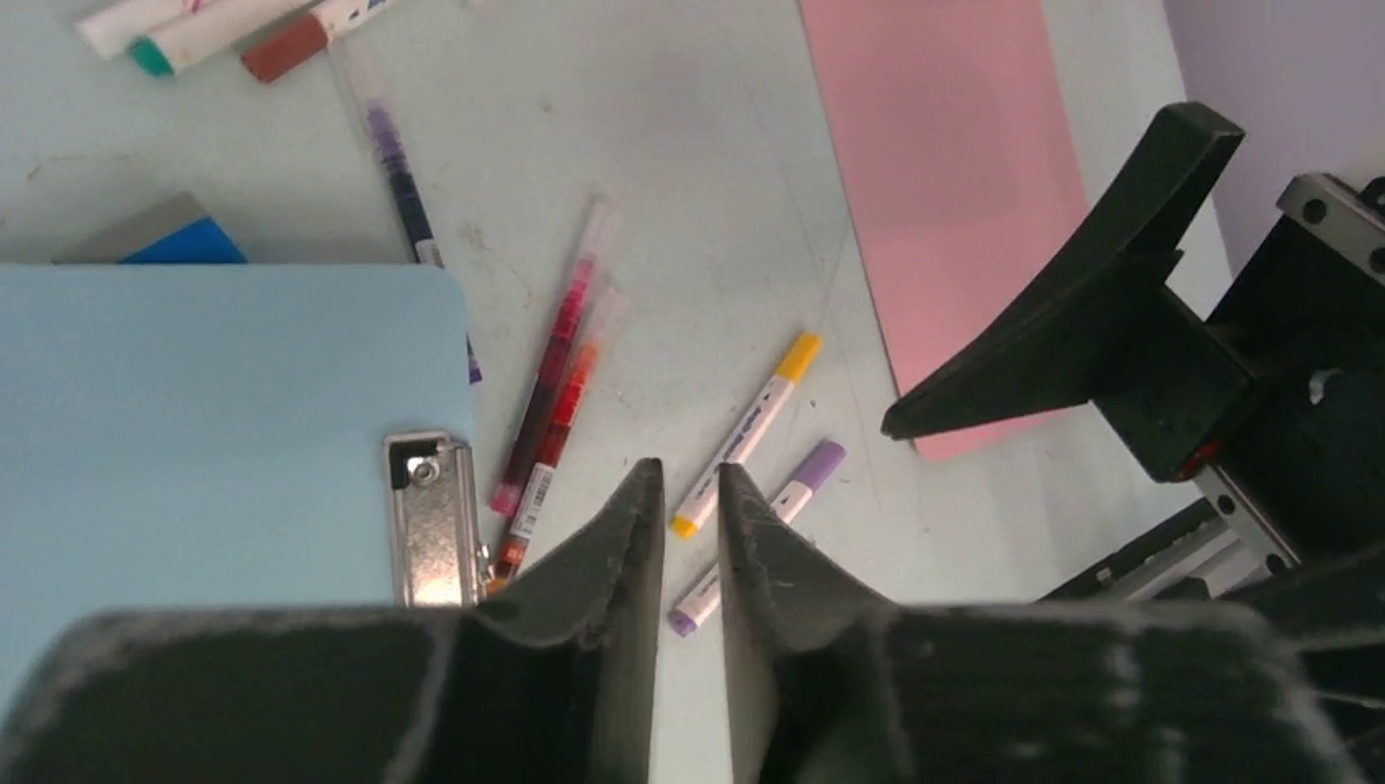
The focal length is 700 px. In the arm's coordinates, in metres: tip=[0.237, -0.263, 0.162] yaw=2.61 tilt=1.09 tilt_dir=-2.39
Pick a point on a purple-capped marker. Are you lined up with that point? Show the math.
Purple-capped marker: pixel (699, 605)
Going straight down, the gripper lands at: (515, 487)
Gap right in the picture ≈ 0.082 m
Gap up in the picture ≈ -0.052 m
Picture right, in the arm's axes = (cos(yaw), sin(yaw)) = (cos(2.61), sin(2.61)) = (-0.862, 0.507)
Picture up, in the arm's axes = (-sin(yaw), cos(yaw)) = (-0.507, -0.862)
Move = gap right × picture right + gap up × picture up = 0.082 × (-0.862, 0.507) + (-0.052) × (-0.507, -0.862) = (-0.044, 0.086) m
New position = tip + move = (0.237, -0.263) + (-0.044, 0.086) = (0.193, -0.177) m
Distance to move = √((-0.044)² + 0.086²) = 0.097 m
Lined up (within 0.02 m)? 0.097 ≥ 0.02, so no
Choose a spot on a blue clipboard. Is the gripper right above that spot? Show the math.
Blue clipboard: pixel (214, 387)
Going straight down, the gripper lands at: (515, 487)
Gap right in the picture ≈ -0.102 m
Gap up in the picture ≈ 0.032 m
Picture right, in the arm's axes = (cos(yaw), sin(yaw)) = (cos(2.61), sin(2.61)) = (-0.862, 0.507)
Picture up, in the arm's axes = (-sin(yaw), cos(yaw)) = (-0.507, -0.862)
Move = gap right × picture right + gap up × picture up = -0.102 × (-0.862, 0.507) + 0.032 × (-0.507, -0.862) = (0.072, -0.079) m
New position = tip + move = (0.237, -0.263) + (0.072, -0.079) = (0.309, -0.342) m
Distance to move = √(0.072² + (-0.079)²) = 0.107 m
Lined up (within 0.02 m)? 0.107 ≥ 0.02, so no
